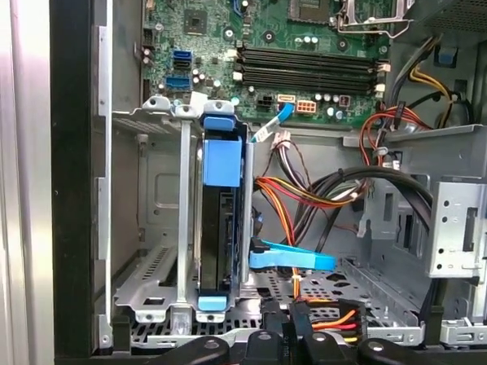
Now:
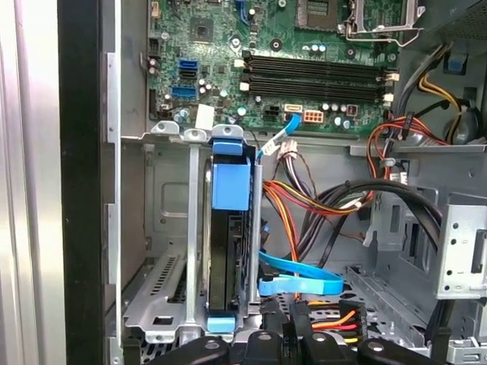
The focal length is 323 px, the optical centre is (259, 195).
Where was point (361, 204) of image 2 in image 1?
[354, 195]
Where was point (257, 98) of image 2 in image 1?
[250, 89]
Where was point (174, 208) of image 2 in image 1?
[168, 199]
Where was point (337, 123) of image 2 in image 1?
[330, 113]
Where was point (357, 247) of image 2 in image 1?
[351, 240]
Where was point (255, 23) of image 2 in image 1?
[248, 15]
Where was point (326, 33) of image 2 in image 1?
[318, 26]
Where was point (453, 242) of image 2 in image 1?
[444, 220]
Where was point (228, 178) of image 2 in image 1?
[219, 154]
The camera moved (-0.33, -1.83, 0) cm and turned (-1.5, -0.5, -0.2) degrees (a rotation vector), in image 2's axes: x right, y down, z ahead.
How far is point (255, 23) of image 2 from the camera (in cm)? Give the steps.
Same point in image 1: (248, 15)
Lens distortion: small
With the camera's turn undone = (248, 15) rotated by (1.5, 0.5, 0.2) degrees = (251, 4)
Shift in y = 4 - 23 = -19 px
Pixels from centre = 4 - 195 = -191 px
Depth = (focal length * move down - pixels from centre * move ahead) / shift = (323 * (-1.83) - (-191) * 0) / (-19) = (-591.09 - 0) / (-19) = -591.09 / (-19) = 31.1 cm
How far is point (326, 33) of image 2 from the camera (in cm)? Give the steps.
Same point in image 1: (318, 26)
Lens distortion: small
With the camera's turn undone = (318, 26) rotated by (1.5, 0.5, 0.2) degrees = (322, 15)
Shift in y = 15 - 33 = -18 px
Pixels from centre = 15 - 195 = -180 px
Depth = (focal length * move down - pixels from centre * move ahead) / shift = (323 * (-1.83) - (-180) * 0) / (-18) = (-591.09 - 0) / (-18) = -591.09 / (-18) = 32.8 cm
